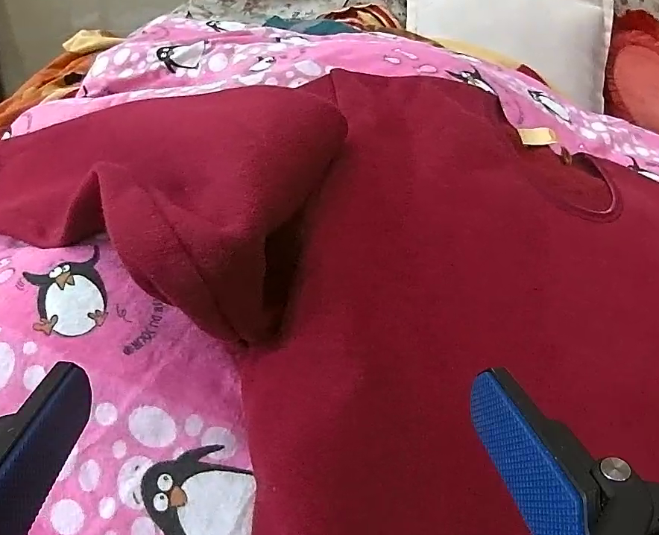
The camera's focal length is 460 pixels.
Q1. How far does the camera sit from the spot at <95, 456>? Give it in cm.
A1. Close to 14.7 centimeters.

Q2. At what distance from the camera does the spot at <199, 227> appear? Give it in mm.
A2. Close to 150 millimeters.

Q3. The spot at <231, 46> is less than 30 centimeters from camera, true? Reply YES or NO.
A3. NO.

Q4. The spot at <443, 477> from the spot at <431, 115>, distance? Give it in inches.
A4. Around 7.8 inches, point to point.

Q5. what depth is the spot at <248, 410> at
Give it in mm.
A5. Roughly 168 millimeters from the viewpoint.

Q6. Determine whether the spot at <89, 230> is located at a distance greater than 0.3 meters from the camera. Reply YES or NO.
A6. NO.

